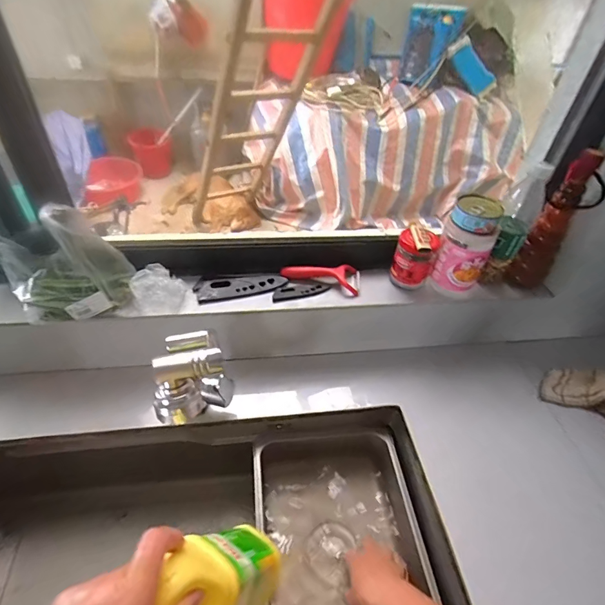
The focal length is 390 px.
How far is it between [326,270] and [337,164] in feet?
7.217

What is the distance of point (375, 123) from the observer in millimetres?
2589

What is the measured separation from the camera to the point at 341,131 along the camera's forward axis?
255.4 cm

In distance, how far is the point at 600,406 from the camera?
2.234ft

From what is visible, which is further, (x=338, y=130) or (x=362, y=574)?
(x=338, y=130)

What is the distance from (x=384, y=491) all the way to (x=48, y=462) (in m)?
0.611

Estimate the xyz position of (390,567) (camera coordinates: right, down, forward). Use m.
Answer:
(0.122, 0.366, 0.536)

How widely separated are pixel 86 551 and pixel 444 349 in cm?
74.1

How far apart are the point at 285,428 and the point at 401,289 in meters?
0.318

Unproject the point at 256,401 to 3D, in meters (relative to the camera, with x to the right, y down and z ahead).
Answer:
(-0.124, 0.265, 1.038)

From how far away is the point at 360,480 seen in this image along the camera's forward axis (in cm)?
70.2

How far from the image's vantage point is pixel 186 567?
0.929 feet

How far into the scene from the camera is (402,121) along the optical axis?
261.5 cm

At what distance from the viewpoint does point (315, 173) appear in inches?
106.87

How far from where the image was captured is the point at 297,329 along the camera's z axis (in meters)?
0.728

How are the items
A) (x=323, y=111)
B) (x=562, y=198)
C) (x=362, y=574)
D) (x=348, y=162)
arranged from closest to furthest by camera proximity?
(x=362, y=574), (x=562, y=198), (x=323, y=111), (x=348, y=162)

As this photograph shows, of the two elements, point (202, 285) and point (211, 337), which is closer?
point (211, 337)

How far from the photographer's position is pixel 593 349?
2.551 feet

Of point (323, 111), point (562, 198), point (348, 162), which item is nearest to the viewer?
point (562, 198)

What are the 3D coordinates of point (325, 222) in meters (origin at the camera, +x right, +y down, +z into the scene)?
(0.173, -0.605, 2.921)

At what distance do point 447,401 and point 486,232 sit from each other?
33.3cm

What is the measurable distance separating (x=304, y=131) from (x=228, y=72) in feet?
3.155

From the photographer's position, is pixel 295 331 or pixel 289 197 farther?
pixel 289 197
